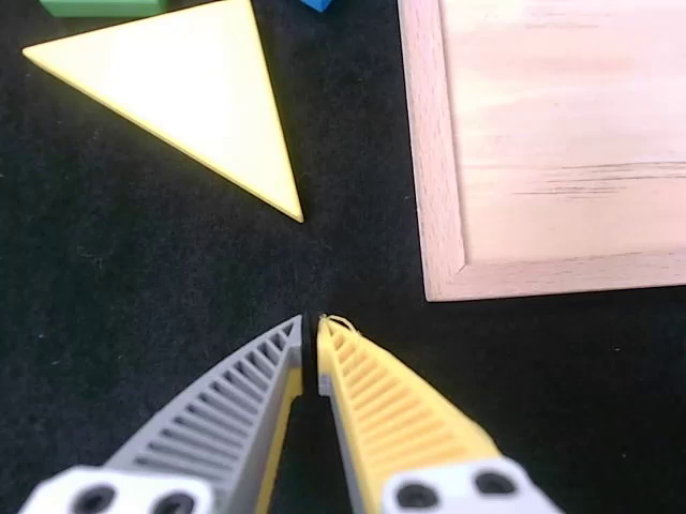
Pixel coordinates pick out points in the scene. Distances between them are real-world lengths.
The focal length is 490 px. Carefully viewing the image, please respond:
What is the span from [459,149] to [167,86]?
8.4 cm

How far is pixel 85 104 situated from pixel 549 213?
0.451 ft

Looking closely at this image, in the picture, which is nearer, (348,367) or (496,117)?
(348,367)

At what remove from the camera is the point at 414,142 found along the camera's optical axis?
13.8cm

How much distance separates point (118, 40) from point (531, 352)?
0.470 ft

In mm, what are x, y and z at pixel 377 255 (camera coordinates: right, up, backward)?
(13, -1, -136)

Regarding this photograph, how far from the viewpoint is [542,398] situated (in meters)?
0.132

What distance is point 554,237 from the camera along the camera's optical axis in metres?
0.135

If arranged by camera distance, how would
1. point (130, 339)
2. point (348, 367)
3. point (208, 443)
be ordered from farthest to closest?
point (130, 339), point (348, 367), point (208, 443)

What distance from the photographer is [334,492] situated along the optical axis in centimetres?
13.0

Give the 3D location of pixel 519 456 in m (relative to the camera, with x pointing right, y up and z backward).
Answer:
(0.050, -0.055, -0.130)

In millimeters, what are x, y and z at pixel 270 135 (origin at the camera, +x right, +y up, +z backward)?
(-17, 32, -136)

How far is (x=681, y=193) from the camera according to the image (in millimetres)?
136

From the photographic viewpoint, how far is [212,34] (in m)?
0.138

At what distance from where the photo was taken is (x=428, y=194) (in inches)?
5.31

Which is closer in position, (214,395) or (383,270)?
(214,395)

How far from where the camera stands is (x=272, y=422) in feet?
0.323

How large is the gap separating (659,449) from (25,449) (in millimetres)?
171

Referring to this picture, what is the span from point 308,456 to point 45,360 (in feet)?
0.254

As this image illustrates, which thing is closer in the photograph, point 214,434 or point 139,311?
point 214,434

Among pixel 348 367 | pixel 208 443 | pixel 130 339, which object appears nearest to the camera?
pixel 208 443

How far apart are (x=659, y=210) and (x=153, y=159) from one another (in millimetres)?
144

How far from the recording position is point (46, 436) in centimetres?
13.3
